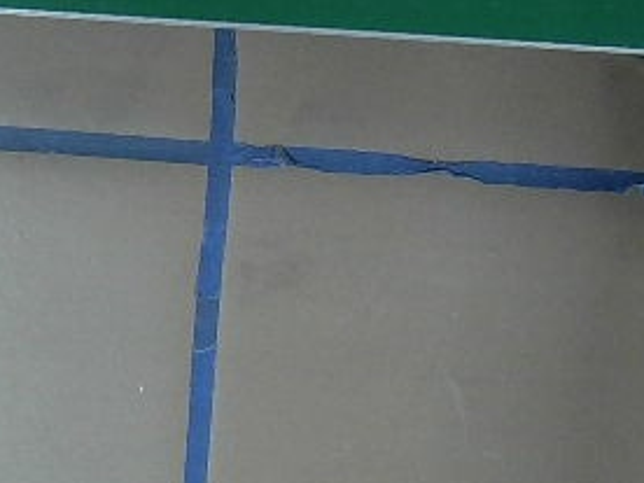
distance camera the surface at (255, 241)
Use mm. 460 millimeters.
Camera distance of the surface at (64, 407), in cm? 46.3 centimeters.
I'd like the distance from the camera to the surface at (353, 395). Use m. 0.475 meters.
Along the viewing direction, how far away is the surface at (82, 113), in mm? 445 millimeters.
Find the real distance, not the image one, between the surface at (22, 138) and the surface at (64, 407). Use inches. 4.6 inches.
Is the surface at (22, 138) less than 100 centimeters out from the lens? Yes.
